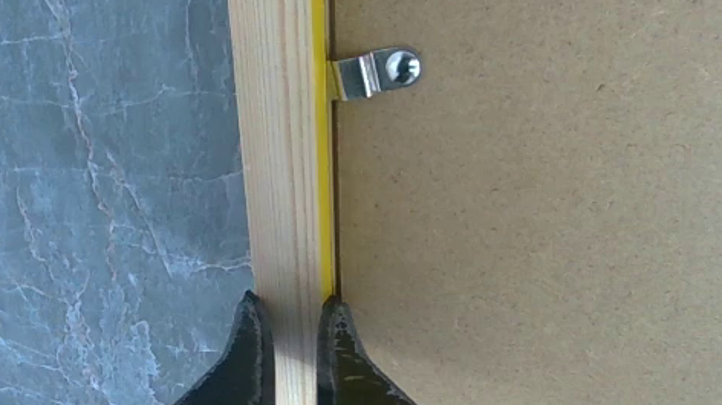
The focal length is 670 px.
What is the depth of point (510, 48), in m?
0.12
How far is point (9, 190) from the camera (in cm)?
17.8
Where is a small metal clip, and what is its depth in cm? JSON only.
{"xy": [378, 72], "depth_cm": 12.4}
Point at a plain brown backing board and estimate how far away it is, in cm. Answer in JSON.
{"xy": [644, 190], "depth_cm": 11.9}
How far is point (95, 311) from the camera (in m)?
0.19
